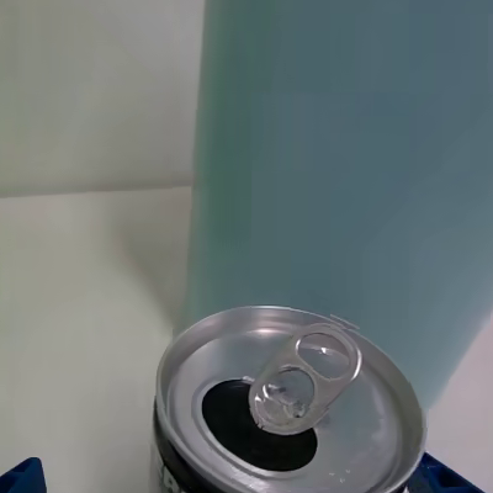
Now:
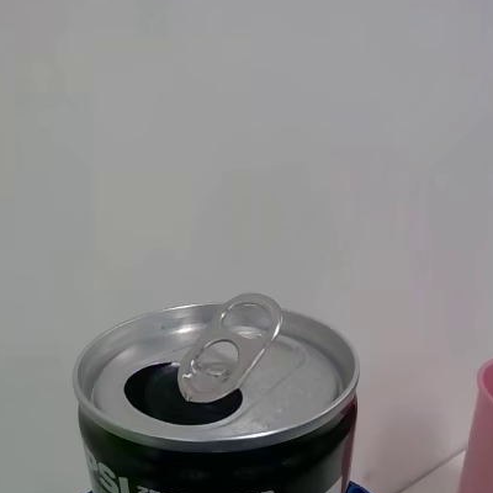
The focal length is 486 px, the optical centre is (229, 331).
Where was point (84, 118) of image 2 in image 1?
out of view
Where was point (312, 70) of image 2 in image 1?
out of view
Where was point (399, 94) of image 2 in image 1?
out of view
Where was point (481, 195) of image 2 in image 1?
out of view
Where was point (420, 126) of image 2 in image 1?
out of view
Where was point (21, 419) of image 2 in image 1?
out of view
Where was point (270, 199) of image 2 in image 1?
out of view
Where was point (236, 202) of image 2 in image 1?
out of view
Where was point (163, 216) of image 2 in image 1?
out of view
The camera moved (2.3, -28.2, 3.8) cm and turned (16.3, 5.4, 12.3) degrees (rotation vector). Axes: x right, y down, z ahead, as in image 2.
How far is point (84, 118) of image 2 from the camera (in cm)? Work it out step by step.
In image 1: out of view, so can't triangulate
Estimated depth ≈ 25.6 cm
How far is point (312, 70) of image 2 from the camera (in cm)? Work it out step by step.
In image 1: out of view, so can't triangulate
Estimated depth ≈ 32.6 cm
